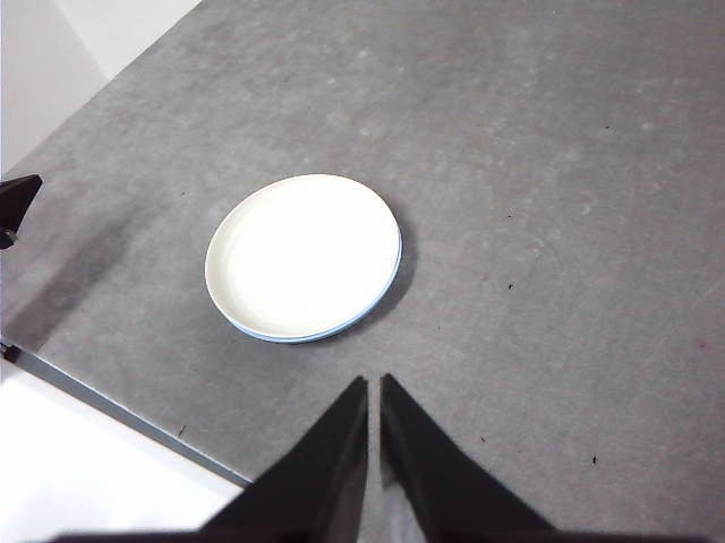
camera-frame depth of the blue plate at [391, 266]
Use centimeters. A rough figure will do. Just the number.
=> 50
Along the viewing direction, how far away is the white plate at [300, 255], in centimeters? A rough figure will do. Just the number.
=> 55
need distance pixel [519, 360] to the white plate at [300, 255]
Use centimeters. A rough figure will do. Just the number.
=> 25
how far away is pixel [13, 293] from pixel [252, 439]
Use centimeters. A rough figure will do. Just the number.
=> 39
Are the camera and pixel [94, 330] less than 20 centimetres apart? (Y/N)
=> N
